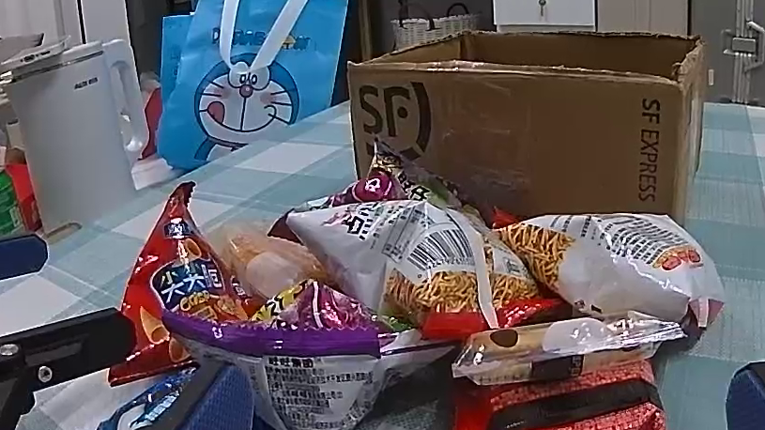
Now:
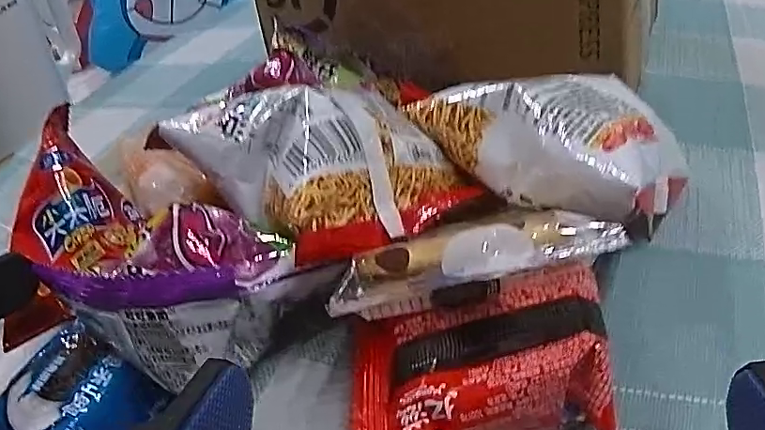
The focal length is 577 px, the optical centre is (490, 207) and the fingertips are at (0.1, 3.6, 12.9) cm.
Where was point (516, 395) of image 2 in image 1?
out of view
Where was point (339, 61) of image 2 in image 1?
[429, 187]
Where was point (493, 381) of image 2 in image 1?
out of view
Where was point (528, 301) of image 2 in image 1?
[602, 381]
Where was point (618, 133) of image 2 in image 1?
[673, 258]
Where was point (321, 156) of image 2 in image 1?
[443, 256]
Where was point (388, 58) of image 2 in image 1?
[472, 189]
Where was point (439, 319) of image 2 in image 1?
[530, 392]
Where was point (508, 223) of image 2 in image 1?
[591, 318]
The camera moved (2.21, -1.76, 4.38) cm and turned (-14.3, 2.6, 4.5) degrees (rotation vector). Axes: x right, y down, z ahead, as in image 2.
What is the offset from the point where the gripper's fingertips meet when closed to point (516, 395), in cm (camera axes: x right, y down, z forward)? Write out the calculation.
In image 1: out of view, so can't triangulate
Estimated depth ≈ 14.0 cm
Right of the camera ≈ 0.7 cm
Down from the camera ≈ 4.7 cm
Offset = (right, down, depth) - fingertips = (0.7, 4.7, 14.0) - (0.1, 3.6, 12.9) = (0.6, 1.1, 1.1) cm
Is that point where the fingertips would close? maybe
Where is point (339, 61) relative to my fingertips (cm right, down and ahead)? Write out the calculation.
In image 1: (429, 187)
Lens distortion: too large to triangulate
Estimated depth ≈ 27.7 cm
Right of the camera ≈ -7.6 cm
Down from the camera ≈ -7.4 cm
Offset = (right, down, depth) - fingertips = (-7.6, -7.4, 27.7) - (0.1, 3.6, 12.9) = (-7.7, -11.0, 14.8) cm
Is that point where the fingertips would close? no
